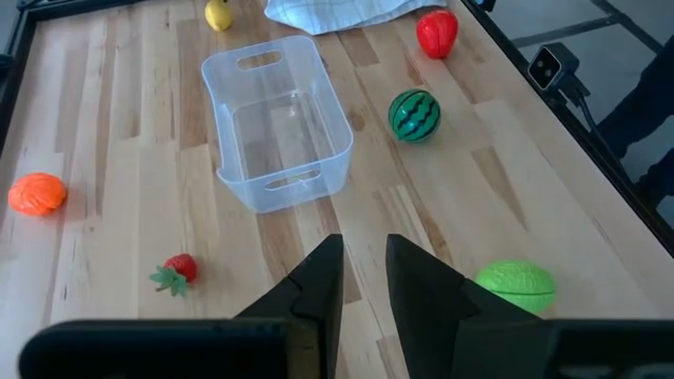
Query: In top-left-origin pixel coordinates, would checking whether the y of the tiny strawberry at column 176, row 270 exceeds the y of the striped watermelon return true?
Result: Yes
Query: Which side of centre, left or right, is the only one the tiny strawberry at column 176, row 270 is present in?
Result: Left
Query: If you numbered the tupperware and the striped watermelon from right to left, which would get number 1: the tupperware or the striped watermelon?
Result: The striped watermelon
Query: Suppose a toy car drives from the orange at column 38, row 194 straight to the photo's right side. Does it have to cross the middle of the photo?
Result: Yes
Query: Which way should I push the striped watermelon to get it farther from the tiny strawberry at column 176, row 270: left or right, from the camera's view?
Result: Right
